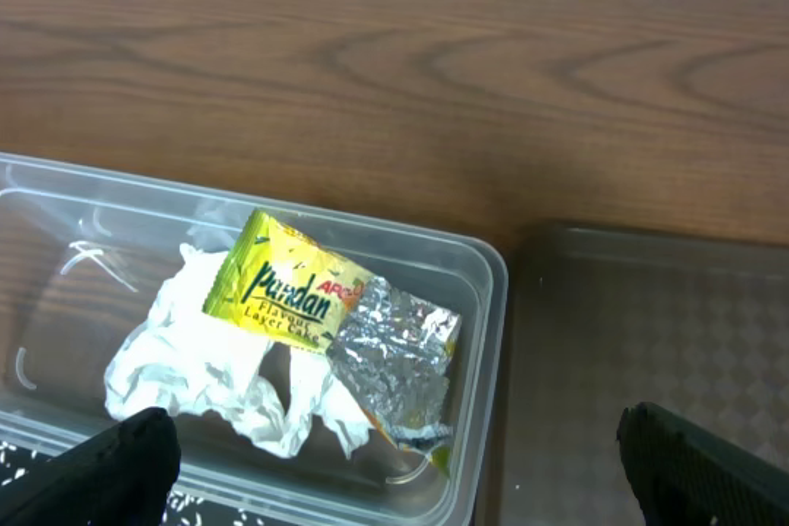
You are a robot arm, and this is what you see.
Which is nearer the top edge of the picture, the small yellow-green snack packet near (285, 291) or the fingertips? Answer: the small yellow-green snack packet near (285, 291)
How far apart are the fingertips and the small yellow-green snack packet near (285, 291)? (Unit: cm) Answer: 15.7 centimeters
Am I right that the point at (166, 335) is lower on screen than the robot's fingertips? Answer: no
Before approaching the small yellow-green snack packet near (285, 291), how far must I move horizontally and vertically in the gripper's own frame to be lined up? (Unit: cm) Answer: 5.5 centimeters to the left, 4.7 centimeters down
